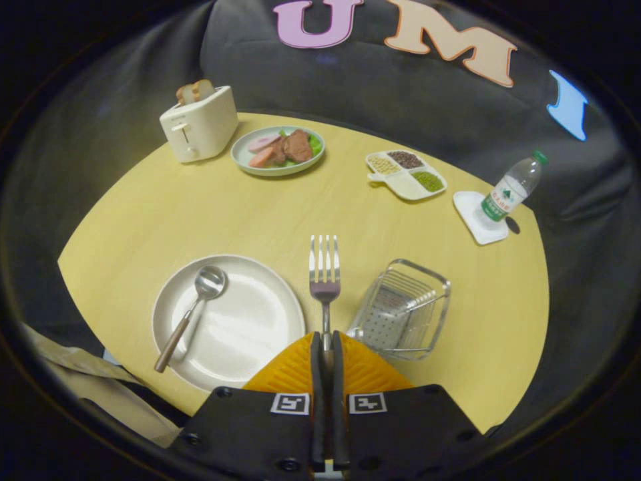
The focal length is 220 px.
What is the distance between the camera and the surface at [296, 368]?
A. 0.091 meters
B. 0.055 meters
A

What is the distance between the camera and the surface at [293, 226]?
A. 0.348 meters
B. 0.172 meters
A

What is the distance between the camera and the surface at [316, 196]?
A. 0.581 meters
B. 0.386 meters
B

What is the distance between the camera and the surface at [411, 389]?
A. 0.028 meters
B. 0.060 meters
B

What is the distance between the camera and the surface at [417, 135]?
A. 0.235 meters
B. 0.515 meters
B

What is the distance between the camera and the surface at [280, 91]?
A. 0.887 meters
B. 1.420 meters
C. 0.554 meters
C

